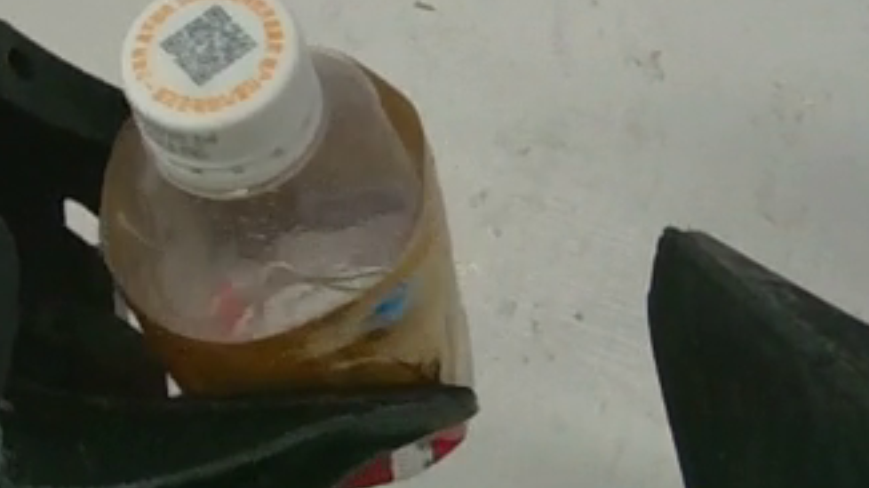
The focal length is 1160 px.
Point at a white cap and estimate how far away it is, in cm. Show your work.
Pixel: (222, 81)
Opposite edges: (137, 118), (306, 53)
Span in pixels = √((306 - 137)² + (118 - 53)²) = 181 px
Real span ≈ 2.8 cm
Distance from the camera = focal length · real span / span in pixels = 1160 · 2.8 / 181 = 17.9 cm
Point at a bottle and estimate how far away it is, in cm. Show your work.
Pixel: (278, 254)
Opposite edges: (106, 191), (436, 177)
Span in pixels = √((436 - 106)² + (191 - 177)²) = 330 px
Real span ≈ 6.2 cm
Distance from the camera = focal length · real span / span in pixels = 1160 · 6.2 / 330 = 21.8 cm
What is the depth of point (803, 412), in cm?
9.9
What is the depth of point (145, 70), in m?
0.180
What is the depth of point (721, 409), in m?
0.120
